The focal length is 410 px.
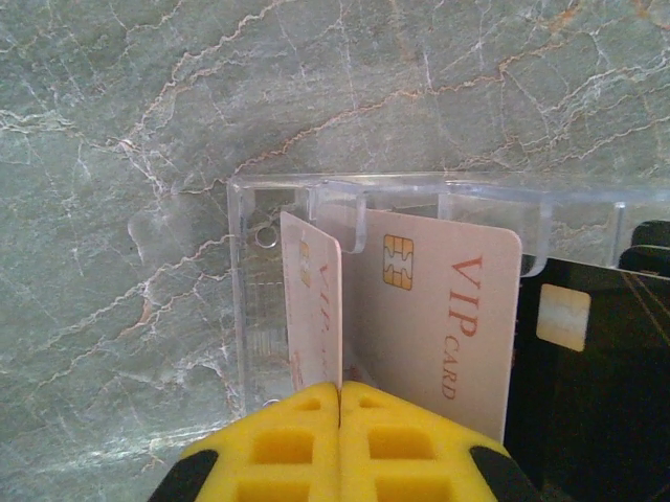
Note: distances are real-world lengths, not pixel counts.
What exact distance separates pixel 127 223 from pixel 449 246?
0.322 ft

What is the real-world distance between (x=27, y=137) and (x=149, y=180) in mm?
34

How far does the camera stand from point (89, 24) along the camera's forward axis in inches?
4.40

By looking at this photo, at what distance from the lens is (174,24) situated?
0.377 feet

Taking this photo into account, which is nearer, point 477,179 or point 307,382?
point 307,382

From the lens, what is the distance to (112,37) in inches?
4.46

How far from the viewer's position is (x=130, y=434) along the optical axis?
0.139 meters

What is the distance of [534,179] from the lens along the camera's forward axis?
142 mm

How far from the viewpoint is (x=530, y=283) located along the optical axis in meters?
0.078

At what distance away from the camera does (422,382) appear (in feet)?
0.286

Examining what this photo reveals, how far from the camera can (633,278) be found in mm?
64

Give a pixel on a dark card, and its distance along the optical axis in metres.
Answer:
[586, 378], 0.072 metres

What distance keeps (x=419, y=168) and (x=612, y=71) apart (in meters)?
0.075

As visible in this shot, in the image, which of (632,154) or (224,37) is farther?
(632,154)

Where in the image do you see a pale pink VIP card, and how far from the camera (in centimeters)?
[314,302], 10.3 centimeters

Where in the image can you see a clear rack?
(418, 194)

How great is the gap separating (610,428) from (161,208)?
4.84 inches

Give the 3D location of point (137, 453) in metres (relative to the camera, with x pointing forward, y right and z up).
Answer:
(0.141, -0.070, -0.072)

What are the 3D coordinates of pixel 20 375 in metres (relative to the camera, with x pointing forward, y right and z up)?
(0.129, -0.102, -0.041)
